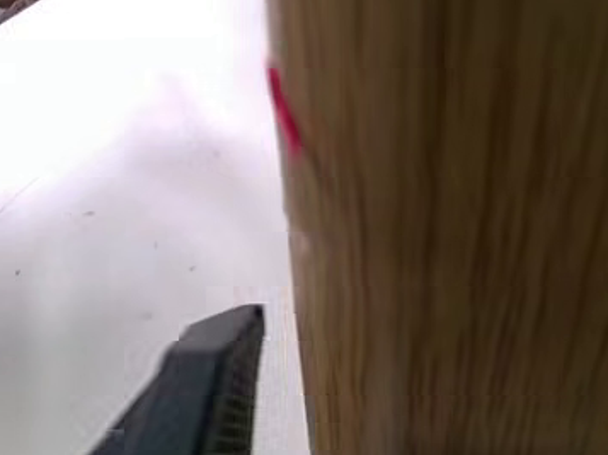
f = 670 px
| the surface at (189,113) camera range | 28 cm |
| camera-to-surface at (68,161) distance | 30 cm |
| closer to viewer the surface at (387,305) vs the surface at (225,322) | the surface at (387,305) |
